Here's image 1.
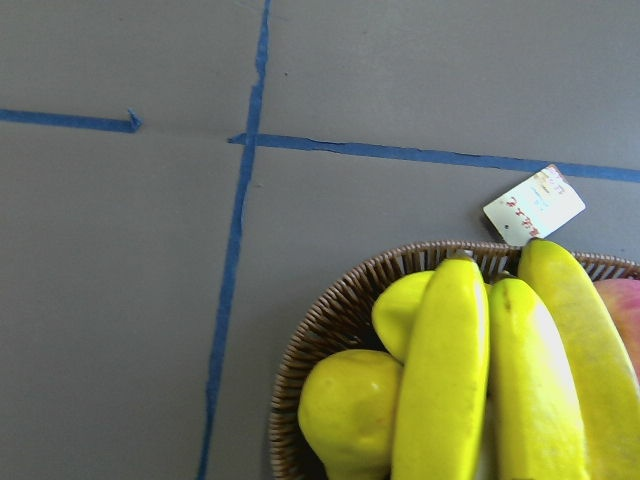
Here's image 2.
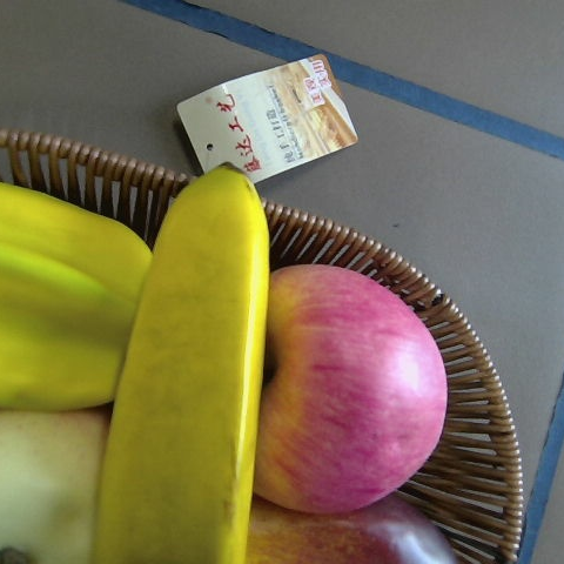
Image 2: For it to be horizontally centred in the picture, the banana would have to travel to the right.
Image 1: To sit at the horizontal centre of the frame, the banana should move left.
